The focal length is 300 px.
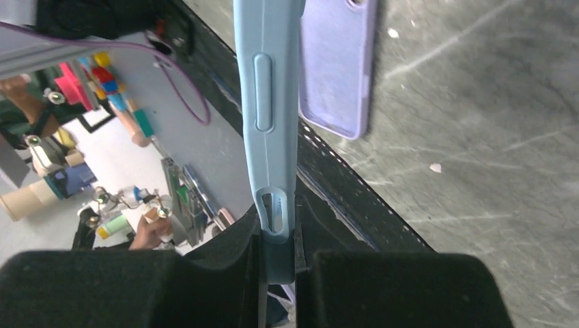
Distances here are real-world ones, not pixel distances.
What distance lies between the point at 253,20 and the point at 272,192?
4.8 cm

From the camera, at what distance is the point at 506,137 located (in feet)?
0.606

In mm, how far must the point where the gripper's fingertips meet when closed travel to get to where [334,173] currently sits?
186

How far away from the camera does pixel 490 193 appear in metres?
0.210

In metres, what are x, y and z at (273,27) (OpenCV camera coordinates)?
(-0.005, -0.032, 0.070)

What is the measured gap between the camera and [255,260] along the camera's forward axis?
0.087 m

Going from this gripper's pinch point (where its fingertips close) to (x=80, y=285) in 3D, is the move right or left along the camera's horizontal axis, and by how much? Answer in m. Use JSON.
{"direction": "left", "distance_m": 0.017}

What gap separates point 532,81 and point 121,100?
3.239 feet

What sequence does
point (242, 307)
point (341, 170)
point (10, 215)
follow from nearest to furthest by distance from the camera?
1. point (242, 307)
2. point (341, 170)
3. point (10, 215)

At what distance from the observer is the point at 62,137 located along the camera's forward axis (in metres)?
2.608

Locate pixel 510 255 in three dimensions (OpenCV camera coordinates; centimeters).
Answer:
(16.4, 7.1, 22.2)

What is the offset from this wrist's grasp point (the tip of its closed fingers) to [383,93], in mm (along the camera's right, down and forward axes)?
(75, -73, 84)

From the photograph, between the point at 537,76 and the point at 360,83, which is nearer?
the point at 537,76

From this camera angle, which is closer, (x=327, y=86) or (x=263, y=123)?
(x=263, y=123)

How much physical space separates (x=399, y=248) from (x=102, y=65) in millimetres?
852

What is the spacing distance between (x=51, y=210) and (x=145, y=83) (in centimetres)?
260.8

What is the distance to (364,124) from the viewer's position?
0.255 m

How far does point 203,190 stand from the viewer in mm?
709

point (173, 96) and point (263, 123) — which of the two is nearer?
point (263, 123)

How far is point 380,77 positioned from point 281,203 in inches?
6.67

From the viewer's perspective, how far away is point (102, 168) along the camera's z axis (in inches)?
98.09

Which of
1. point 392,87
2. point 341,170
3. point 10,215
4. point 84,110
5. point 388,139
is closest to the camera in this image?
point 392,87

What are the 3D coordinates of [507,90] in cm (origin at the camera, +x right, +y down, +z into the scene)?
(12.4, -4.2, 17.1)

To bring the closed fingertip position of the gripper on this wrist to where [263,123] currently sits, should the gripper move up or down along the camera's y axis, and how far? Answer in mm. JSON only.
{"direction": "up", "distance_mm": 29}

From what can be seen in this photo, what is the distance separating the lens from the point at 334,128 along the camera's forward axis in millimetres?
286

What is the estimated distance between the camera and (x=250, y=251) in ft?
0.260

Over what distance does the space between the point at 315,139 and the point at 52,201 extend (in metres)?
2.994
